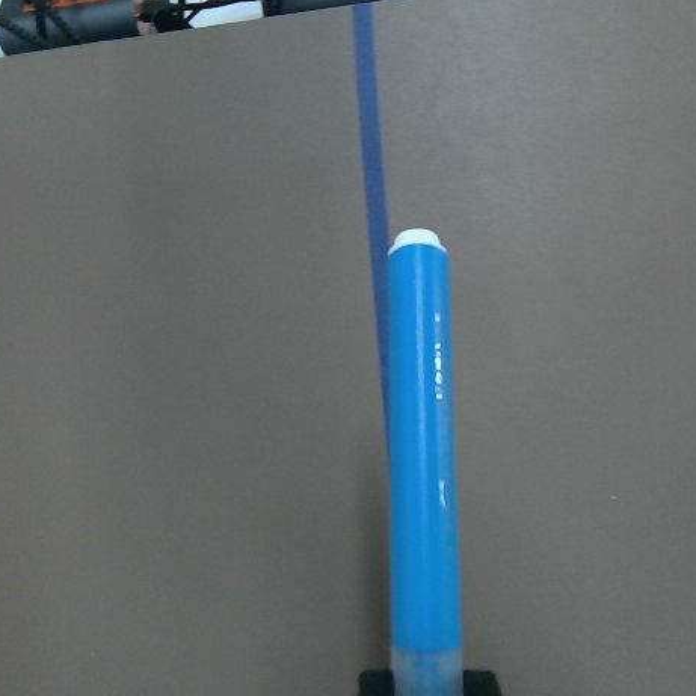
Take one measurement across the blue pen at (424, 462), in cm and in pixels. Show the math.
Physical size ≈ 1.4 cm
Opposite edges: (390, 463), (454, 462)
Size in the image = sqrt((454 - 390)^2 + (463 - 462)^2) = 64 px
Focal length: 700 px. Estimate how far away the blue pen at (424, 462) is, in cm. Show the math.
Depth = focal length * physical size / size in the image = 700 * 1.4 / 64 = 15.3 cm
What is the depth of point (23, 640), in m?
0.37
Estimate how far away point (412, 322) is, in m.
0.16
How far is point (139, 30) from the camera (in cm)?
44.8
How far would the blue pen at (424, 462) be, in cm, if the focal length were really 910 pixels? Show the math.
Depth = focal length * physical size / size in the image = 910 * 1.4 / 64 = 19.9 cm
